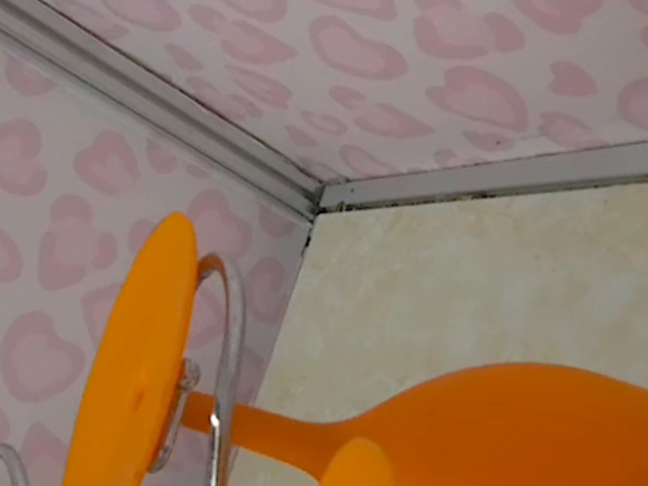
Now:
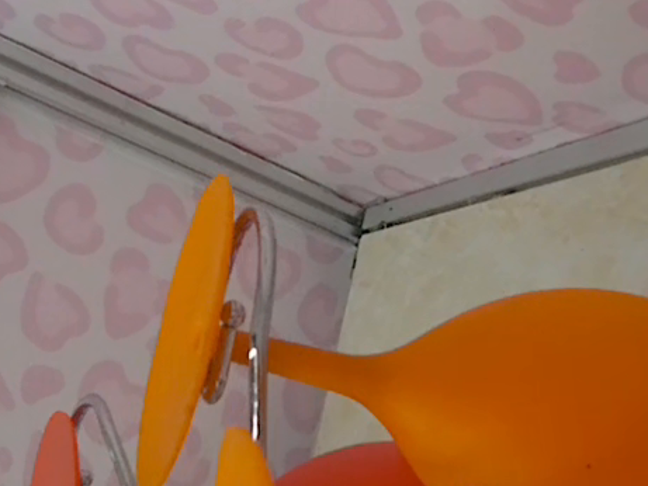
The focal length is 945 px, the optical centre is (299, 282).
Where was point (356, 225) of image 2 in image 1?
[313, 201]
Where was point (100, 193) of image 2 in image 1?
[48, 132]
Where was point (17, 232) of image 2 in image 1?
out of view
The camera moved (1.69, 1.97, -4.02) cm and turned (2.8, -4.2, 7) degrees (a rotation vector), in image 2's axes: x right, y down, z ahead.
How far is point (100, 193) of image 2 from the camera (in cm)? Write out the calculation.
Match in image 1: (48, 132)
Lens distortion: small, but non-square pixels can throw off triangulation
Depth ≈ 85.3 cm
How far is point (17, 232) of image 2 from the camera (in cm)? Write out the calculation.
Match in image 1: out of view, so can't triangulate
Depth ≈ 81.5 cm
